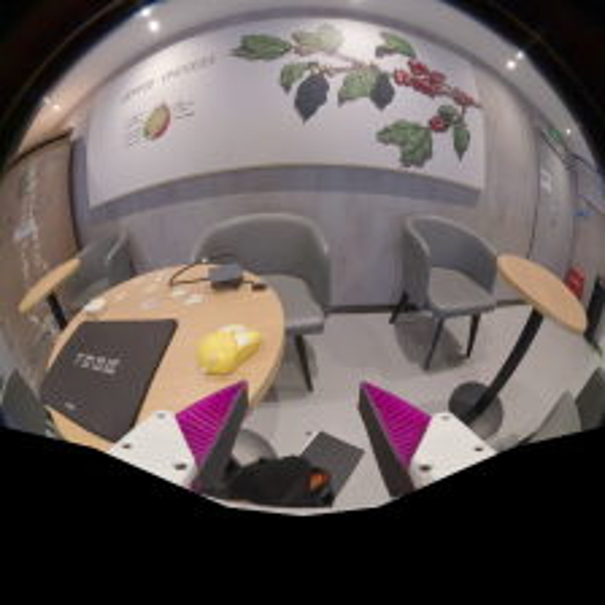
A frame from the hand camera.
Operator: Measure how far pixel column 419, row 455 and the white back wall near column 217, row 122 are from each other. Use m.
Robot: 1.533 m
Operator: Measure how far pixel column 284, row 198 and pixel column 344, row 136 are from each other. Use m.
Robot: 0.523 m
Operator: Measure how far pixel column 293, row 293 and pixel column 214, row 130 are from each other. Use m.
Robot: 1.063 m
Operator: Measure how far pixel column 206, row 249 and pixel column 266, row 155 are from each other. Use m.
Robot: 0.645 m
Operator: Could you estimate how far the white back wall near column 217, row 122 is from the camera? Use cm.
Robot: 99.8 cm
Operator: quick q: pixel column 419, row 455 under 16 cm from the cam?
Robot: yes
